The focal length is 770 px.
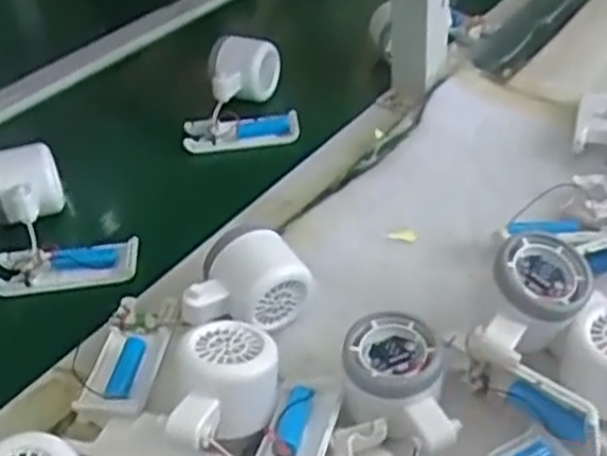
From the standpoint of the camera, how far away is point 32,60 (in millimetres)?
1217

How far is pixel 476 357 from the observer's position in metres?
0.445

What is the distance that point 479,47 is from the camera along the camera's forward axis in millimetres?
835

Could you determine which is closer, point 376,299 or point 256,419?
point 256,419

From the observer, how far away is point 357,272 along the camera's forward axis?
556 millimetres

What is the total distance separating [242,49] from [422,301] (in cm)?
32.9

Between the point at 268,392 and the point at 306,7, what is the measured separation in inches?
38.86

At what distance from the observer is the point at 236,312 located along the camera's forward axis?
49.8 centimetres

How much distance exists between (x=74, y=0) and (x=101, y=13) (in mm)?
41

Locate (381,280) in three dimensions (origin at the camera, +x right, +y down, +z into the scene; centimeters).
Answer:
(5.6, 3.8, 55.0)

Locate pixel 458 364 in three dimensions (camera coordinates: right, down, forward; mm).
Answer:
(96, 85, 473)

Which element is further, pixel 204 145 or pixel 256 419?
pixel 204 145

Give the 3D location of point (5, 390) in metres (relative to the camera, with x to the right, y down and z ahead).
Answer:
(-0.273, 0.149, 0.720)

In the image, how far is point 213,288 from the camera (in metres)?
0.494

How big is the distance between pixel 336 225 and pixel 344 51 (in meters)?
0.814

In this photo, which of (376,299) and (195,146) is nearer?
(376,299)

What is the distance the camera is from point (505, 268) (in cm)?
43.8

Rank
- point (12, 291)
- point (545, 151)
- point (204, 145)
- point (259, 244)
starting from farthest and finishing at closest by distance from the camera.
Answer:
point (204, 145) > point (545, 151) > point (12, 291) > point (259, 244)

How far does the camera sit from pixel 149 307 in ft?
1.743

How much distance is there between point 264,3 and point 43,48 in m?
0.360

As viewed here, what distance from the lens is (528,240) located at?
450 millimetres

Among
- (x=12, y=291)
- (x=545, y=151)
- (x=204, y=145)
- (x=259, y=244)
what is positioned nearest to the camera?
(x=259, y=244)

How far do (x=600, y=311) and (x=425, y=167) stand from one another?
25.2 centimetres
